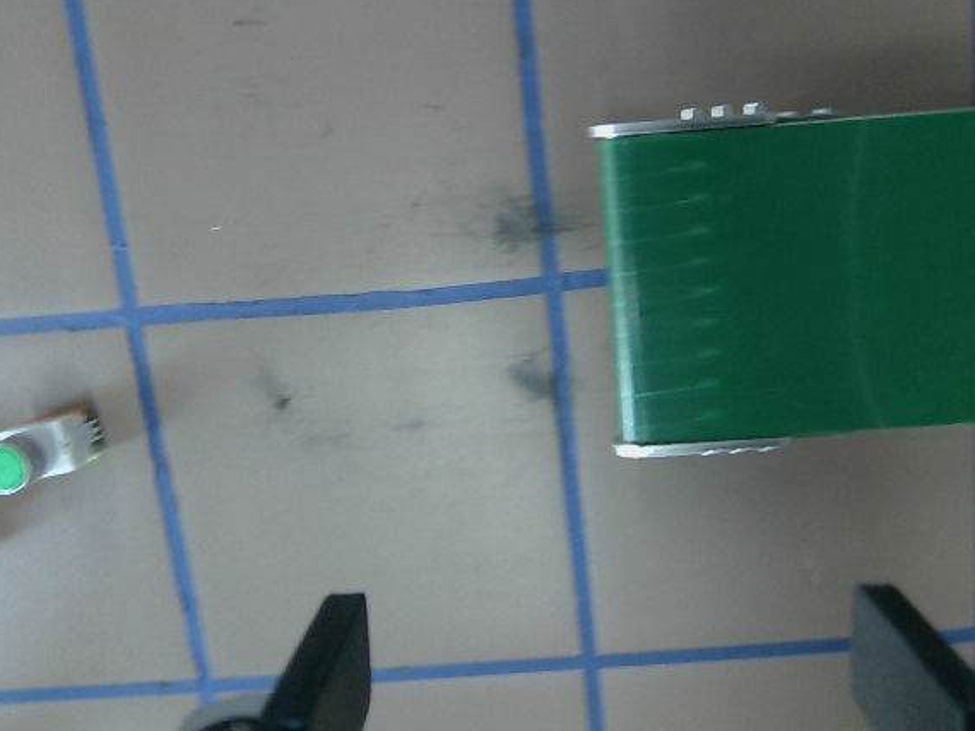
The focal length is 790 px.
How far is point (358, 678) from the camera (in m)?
0.137
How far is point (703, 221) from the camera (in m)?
0.369
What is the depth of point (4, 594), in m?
0.486
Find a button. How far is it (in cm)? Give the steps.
Position in the image: (40, 457)
Endpoints: (32, 421), (53, 477)
Span in the image = sqrt((53 - 32)^2 + (477 - 421)^2) = 60 px
Real span: about 3.3 cm
Distance from the camera = focal length * real span / span in the image = 790 * 3.3 / 60 = 43.5 cm
